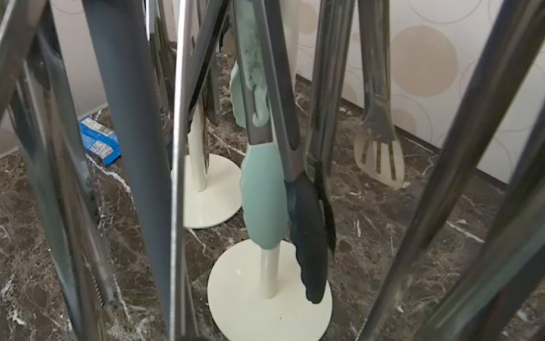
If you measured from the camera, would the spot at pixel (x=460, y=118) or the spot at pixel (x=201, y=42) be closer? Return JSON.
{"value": "spot at pixel (x=460, y=118)"}
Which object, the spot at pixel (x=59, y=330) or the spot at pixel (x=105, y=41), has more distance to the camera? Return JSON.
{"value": "spot at pixel (x=59, y=330)"}
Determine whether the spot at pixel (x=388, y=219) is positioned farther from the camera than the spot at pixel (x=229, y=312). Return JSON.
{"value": true}
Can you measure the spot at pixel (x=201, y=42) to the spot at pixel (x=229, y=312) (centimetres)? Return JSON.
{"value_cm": 31.4}
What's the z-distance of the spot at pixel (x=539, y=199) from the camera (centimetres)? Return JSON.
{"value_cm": 12.3}
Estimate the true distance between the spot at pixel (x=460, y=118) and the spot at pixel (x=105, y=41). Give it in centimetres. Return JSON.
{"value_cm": 11.9}
